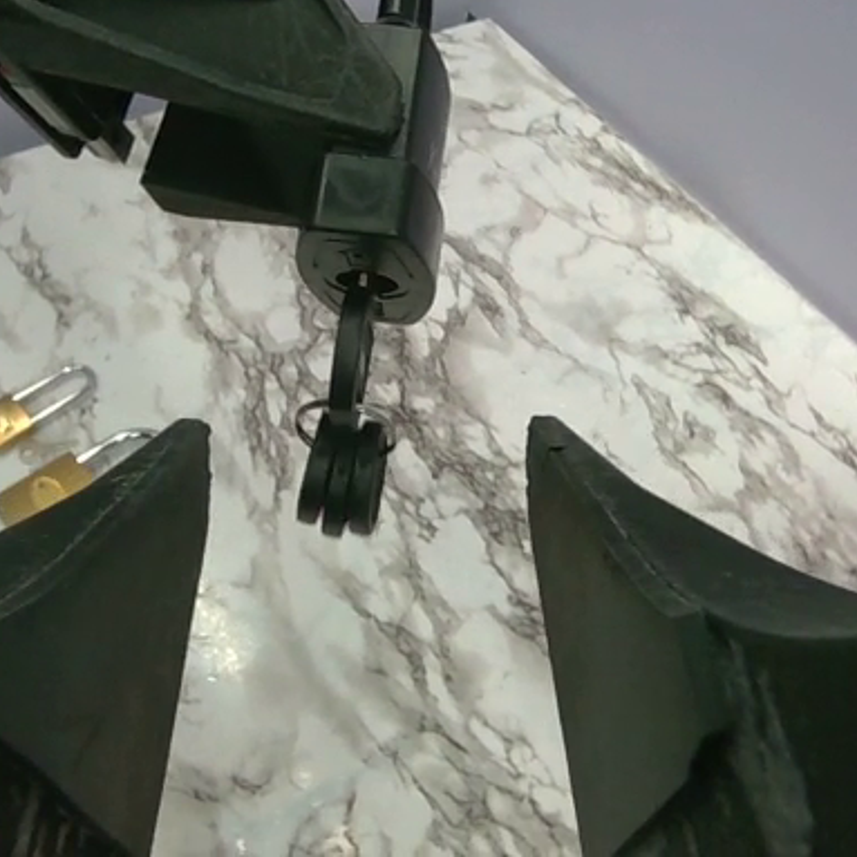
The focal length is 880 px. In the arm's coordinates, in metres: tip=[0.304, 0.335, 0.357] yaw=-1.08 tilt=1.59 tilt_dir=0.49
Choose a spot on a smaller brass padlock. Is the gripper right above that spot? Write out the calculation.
Smaller brass padlock: pixel (5, 419)
Spot straight below the gripper: (309, 852)
Gap right in the image ≈ -0.193 m
Gap up in the image ≈ 0.220 m
Image right, in the arm's axes = (cos(yaw), sin(yaw)) = (cos(-1.08), sin(-1.08)) = (0.471, -0.882)
Image up, in the arm's axes = (-sin(yaw), cos(yaw)) = (0.882, 0.471)
Move = gap right × image right + gap up × image up = -0.193 × (0.471, -0.882) + 0.220 × (0.882, 0.471) = (0.103, 0.274) m
Goal = tip + move = (0.304, 0.335) + (0.103, 0.274) = (0.407, 0.609) m
Distance to move = √(0.103² + 0.274²) = 0.293 m
Lined up (within 0.02 m)? 0.293 ≥ 0.02, so no
